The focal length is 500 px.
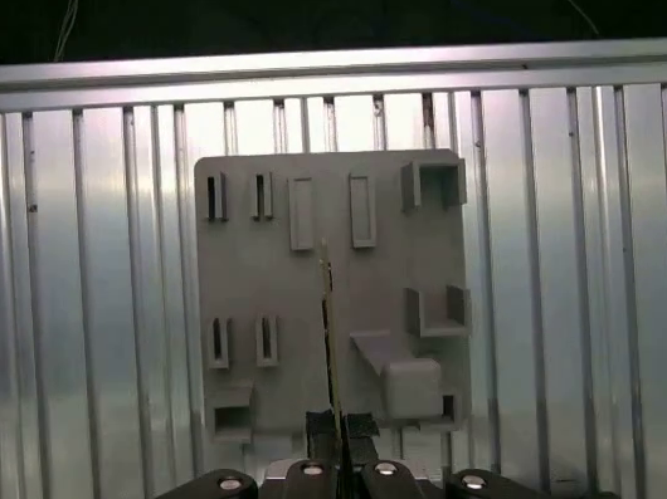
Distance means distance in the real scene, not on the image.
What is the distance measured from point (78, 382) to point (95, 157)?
0.583ft

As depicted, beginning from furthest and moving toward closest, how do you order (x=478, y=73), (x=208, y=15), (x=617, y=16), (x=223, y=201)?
(x=617, y=16) > (x=208, y=15) > (x=478, y=73) > (x=223, y=201)

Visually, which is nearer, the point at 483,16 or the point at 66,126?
the point at 66,126

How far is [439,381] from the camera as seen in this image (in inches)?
10.04

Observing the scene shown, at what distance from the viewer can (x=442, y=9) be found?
123.9 cm

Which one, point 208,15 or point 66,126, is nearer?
point 66,126

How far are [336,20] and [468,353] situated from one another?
1.048 metres

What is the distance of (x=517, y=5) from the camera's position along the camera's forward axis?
1.257m

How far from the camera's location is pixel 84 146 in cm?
38.4

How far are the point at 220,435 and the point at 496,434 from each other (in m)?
0.218

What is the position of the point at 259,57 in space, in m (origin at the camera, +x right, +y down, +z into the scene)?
(-0.059, -0.153, 0.390)

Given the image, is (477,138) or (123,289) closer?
(123,289)

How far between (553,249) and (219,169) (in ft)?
0.898

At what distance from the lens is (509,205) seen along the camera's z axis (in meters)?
0.406

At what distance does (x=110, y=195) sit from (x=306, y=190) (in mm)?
155

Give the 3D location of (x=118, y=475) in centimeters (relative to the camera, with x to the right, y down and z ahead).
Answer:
(-16.9, 17.8, 38.3)

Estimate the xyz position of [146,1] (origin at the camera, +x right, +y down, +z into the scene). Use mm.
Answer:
(-460, -610, 1188)

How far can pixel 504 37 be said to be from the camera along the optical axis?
49.33 inches

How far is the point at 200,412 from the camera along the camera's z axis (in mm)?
388

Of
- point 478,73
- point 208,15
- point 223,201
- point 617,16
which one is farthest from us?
point 617,16

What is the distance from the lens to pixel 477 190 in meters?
0.407

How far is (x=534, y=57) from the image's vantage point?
0.405 m

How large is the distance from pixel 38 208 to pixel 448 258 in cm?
32.5
